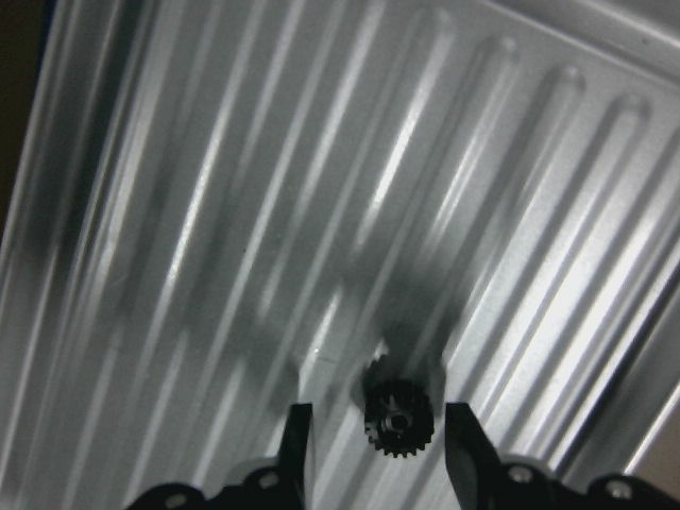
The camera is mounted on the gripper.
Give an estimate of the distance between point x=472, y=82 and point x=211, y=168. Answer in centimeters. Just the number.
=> 7.8
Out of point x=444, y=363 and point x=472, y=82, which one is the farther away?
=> point x=444, y=363
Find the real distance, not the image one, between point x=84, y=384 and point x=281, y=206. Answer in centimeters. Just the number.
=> 8.9
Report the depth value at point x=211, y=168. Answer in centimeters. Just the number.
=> 14.4
